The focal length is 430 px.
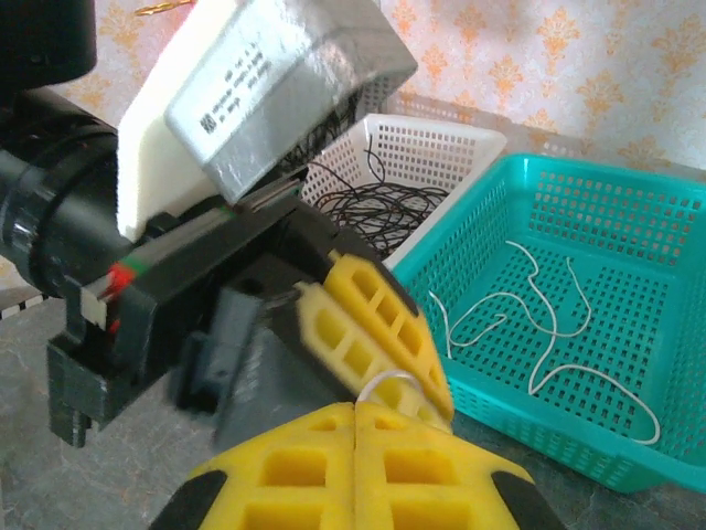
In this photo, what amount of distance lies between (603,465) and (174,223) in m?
0.322

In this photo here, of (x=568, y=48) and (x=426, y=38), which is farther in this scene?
(x=426, y=38)

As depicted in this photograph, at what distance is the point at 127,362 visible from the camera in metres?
0.105

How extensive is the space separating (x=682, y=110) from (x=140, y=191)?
0.563 m

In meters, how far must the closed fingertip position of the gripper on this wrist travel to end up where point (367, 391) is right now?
0.018

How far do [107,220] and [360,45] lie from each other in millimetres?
89

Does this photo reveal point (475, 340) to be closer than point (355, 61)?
No

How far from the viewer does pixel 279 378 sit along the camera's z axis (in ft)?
0.347

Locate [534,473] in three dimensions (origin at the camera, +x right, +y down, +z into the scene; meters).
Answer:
(0.141, 0.168, 0.340)

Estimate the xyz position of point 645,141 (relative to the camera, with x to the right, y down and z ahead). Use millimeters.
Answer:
(343, -142, 509)

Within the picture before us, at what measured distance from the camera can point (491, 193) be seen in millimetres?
506

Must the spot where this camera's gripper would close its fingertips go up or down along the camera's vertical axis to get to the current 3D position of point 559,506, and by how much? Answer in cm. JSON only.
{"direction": "down", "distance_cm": 14.8}

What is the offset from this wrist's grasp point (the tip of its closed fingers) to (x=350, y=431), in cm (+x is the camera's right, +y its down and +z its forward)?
(-0.2, -0.5, -1.7)

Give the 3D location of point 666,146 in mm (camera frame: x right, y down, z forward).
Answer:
(357, -133, 493)

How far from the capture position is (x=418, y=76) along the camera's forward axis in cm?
76.2

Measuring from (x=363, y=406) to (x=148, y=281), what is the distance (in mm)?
55

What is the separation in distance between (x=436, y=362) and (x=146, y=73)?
65.7 cm

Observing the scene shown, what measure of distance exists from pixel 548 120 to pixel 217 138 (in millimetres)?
611

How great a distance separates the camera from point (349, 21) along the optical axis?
8.0 centimetres

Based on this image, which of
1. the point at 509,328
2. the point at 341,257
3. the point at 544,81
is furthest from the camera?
the point at 544,81

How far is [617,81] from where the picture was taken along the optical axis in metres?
0.505

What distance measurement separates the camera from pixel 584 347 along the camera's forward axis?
0.421 meters

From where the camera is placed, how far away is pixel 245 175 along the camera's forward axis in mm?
93

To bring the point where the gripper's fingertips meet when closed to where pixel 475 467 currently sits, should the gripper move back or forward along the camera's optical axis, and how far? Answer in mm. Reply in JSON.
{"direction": "back", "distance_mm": 29}

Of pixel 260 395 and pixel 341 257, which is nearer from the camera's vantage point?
pixel 260 395

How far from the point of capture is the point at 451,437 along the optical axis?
0.241ft

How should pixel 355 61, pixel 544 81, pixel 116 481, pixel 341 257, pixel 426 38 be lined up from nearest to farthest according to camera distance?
pixel 355 61
pixel 341 257
pixel 116 481
pixel 544 81
pixel 426 38
